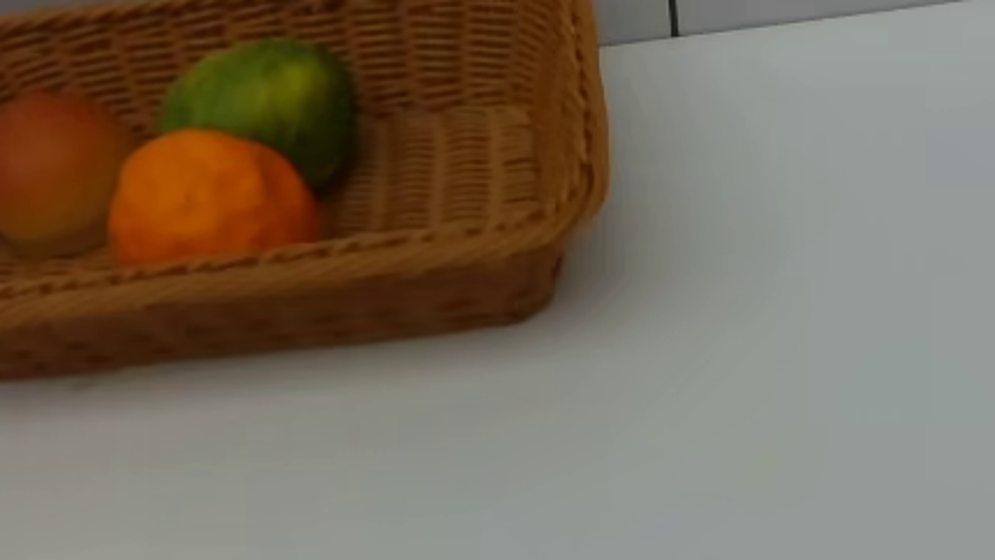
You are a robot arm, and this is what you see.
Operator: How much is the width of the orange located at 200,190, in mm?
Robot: 47 mm
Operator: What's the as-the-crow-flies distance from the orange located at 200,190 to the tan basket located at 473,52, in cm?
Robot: Roughly 15.7 cm in a straight line.
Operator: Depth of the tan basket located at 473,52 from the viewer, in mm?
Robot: That's 612 mm.
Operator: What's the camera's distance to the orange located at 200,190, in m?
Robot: About 0.505 m.
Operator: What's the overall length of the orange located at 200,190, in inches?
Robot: Around 2.7 in, longest side.
